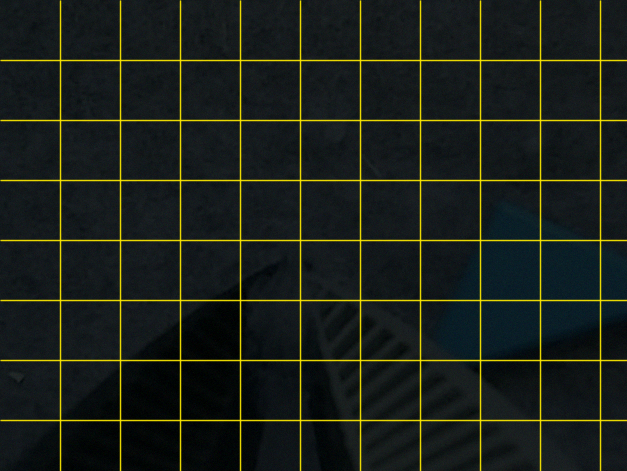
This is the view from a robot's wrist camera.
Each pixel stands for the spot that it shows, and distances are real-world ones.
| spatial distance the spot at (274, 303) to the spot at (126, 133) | 0.052 m |
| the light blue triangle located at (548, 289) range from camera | 0.126 m |
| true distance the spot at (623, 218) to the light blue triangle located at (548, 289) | 0.021 m |
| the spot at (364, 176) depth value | 0.143 m |
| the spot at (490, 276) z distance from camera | 0.128 m |
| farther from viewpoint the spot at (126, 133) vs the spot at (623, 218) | the spot at (126, 133) |
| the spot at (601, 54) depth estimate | 0.136 m |
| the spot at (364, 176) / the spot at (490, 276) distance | 0.031 m |
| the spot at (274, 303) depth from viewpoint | 0.129 m |
